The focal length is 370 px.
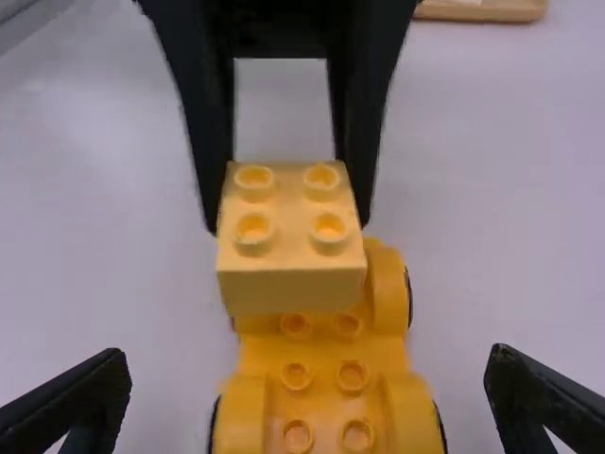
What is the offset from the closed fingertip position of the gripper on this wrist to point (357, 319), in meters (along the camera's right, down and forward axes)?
(0.017, -0.007, 0.025)

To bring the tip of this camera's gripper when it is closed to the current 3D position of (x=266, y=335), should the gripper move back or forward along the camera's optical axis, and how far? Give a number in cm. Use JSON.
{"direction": "forward", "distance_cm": 2.6}

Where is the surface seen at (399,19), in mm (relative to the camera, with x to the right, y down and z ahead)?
(23, -51, 89)

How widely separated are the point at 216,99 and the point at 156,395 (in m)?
0.101

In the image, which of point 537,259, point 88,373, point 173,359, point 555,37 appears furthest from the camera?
point 555,37

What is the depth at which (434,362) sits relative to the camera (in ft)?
0.448

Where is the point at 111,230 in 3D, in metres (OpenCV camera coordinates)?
(-0.094, -0.001, 0.179)

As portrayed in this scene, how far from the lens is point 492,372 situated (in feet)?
0.301

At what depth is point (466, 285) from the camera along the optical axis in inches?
6.26

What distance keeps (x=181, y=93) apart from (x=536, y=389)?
4.00 inches

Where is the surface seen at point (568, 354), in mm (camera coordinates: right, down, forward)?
(100, 46, 139)

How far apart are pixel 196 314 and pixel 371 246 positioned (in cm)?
7.5

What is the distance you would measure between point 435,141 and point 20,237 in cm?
23.2

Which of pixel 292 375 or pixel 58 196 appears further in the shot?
pixel 58 196

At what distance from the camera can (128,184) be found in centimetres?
20.1

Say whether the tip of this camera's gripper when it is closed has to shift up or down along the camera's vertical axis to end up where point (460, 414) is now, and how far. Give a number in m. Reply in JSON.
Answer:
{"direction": "down", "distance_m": 0.027}

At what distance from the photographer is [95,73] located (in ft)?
0.947

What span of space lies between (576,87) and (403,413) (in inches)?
11.89

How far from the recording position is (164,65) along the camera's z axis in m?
0.298

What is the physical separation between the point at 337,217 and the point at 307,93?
0.207m

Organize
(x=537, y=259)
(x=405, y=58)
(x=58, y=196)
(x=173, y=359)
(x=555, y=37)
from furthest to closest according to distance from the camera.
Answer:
(x=555, y=37) → (x=405, y=58) → (x=58, y=196) → (x=537, y=259) → (x=173, y=359)

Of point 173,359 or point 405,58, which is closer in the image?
point 173,359

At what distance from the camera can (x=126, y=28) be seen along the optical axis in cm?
34.9

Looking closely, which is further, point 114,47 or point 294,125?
point 114,47

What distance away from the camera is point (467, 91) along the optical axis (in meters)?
0.273

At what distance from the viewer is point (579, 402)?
0.064 meters

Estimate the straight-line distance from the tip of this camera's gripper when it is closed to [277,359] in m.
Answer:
0.022
